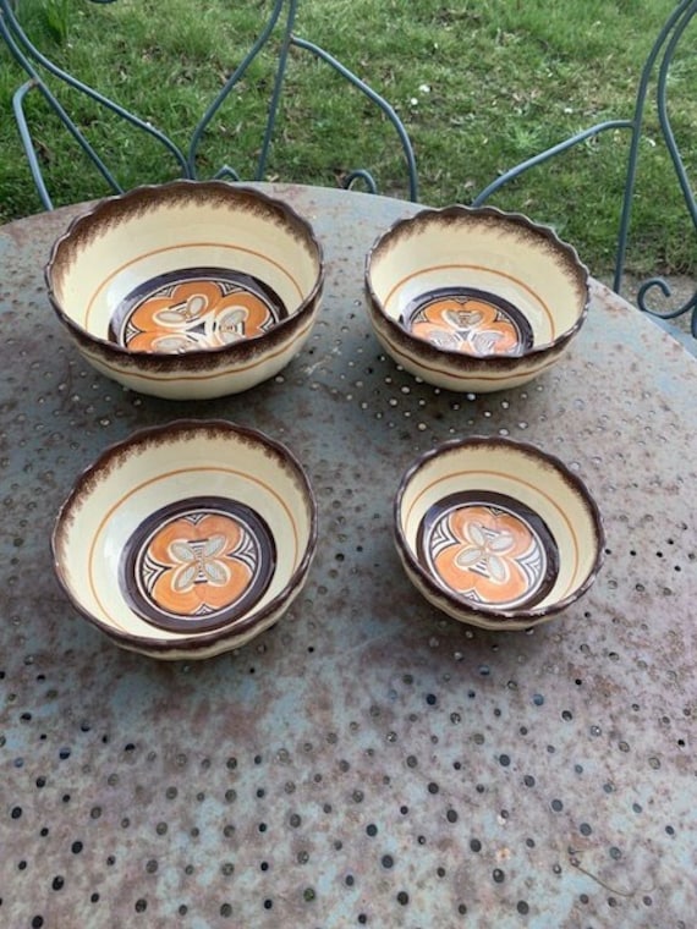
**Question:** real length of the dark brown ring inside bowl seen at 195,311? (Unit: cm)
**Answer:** 14.3

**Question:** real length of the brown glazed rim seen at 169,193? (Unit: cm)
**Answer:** 22.5

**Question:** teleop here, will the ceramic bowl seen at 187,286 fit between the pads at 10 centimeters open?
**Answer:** no

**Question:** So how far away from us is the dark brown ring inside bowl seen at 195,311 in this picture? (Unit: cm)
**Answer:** 111.3

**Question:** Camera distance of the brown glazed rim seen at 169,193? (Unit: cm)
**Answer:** 110.7

